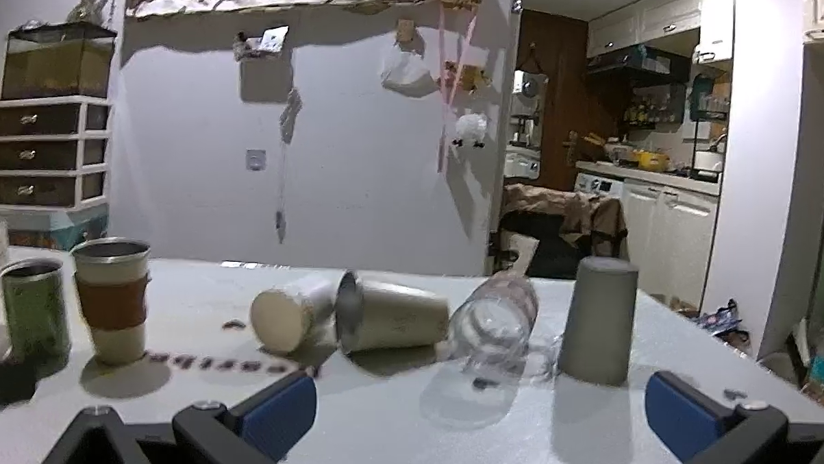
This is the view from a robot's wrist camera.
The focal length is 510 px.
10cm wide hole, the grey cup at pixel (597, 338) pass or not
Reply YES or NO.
YES
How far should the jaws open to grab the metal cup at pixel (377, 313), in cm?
About 6.2cm, judging by the image.
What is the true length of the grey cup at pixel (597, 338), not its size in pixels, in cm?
Estimated 12.1cm.
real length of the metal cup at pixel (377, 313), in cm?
I'd put the metal cup at pixel (377, 313) at 11.9cm.
